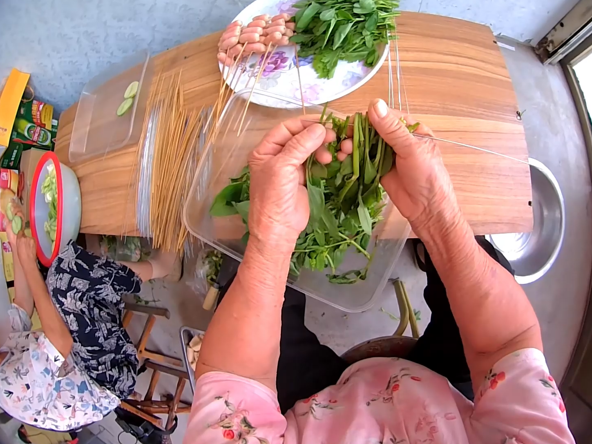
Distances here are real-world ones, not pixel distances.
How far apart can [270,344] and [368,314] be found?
539 mm

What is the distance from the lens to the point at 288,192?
0.221 metres

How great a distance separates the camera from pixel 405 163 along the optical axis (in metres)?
0.193

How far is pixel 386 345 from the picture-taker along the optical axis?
434 millimetres

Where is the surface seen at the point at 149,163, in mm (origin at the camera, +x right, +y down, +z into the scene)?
(-349, -135, 510)

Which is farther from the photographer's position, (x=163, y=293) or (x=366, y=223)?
(x=163, y=293)

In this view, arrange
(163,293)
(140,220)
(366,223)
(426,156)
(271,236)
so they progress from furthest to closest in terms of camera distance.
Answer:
(163,293) → (140,220) → (366,223) → (271,236) → (426,156)

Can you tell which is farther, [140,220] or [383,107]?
[140,220]

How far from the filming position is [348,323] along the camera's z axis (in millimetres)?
732

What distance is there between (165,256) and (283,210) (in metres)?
0.708

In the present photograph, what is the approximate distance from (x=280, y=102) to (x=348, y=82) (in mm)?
136

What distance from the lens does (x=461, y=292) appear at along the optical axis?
0.673 ft

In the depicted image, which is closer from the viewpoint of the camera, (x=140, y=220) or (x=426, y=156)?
(x=426, y=156)

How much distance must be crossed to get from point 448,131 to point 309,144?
0.326m

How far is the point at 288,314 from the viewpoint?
1.186 feet

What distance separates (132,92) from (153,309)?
815mm

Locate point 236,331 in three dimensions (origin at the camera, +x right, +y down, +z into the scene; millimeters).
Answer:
(-63, 115, 240)

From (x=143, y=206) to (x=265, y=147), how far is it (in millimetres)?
442

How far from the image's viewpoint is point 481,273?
7.49 inches

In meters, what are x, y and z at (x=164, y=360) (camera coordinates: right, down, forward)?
(-0.580, 0.603, 0.862)

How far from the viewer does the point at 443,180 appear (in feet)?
0.618

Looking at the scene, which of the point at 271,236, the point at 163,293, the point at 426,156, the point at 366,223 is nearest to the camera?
the point at 426,156

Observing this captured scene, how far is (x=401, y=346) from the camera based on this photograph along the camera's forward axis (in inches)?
16.50
